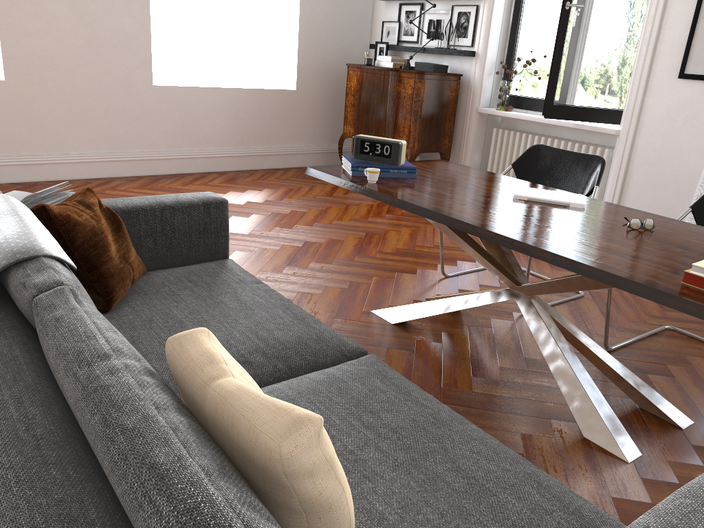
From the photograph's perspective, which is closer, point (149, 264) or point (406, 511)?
point (406, 511)

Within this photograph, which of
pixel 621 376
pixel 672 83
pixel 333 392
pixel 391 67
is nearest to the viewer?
pixel 333 392

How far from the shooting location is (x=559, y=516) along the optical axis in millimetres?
1396

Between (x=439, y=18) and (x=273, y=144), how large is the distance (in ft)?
7.33

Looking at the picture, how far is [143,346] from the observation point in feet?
6.61

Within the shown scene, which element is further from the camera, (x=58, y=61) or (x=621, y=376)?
(x=58, y=61)

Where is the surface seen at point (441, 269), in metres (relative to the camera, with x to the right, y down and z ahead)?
(0.58, -0.05, 3.96)

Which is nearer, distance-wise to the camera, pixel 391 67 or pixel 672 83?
pixel 672 83

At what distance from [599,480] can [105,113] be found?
533 cm

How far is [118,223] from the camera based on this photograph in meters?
2.49

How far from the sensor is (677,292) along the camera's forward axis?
1.80m

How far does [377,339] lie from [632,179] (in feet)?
10.1

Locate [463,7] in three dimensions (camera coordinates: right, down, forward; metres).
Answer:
(1.11, -2.67, 6.04)

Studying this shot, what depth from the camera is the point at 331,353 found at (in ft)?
6.90

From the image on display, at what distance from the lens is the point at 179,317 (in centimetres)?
222

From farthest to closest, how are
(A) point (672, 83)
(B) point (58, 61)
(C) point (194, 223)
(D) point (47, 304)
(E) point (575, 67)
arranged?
(B) point (58, 61)
(E) point (575, 67)
(A) point (672, 83)
(C) point (194, 223)
(D) point (47, 304)

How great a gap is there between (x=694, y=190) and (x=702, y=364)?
6.69 feet

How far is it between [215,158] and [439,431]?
214 inches

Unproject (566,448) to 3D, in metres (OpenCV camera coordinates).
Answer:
(0.81, 0.65, 2.31)

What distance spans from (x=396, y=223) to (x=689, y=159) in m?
2.28

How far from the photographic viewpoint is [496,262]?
2873 mm

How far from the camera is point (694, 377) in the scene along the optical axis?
116 inches

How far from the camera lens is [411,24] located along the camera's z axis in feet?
21.8
